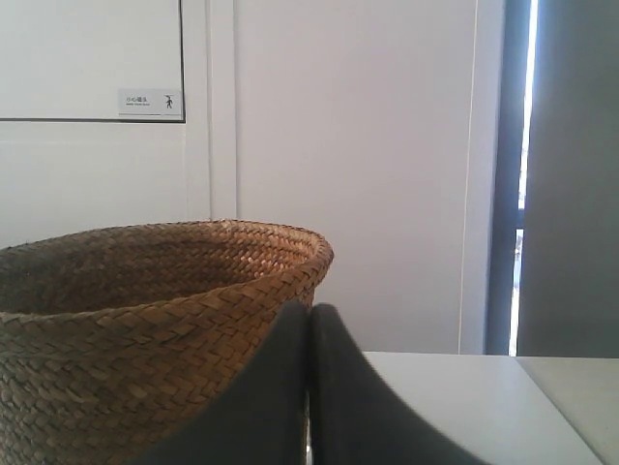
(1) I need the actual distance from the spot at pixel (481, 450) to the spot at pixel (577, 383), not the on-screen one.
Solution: approximately 22.1 centimetres
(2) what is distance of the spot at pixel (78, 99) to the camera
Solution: approximately 103.0 centimetres
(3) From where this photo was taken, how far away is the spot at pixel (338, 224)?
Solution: approximately 99.3 centimetres
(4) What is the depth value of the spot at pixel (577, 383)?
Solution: approximately 62.3 centimetres
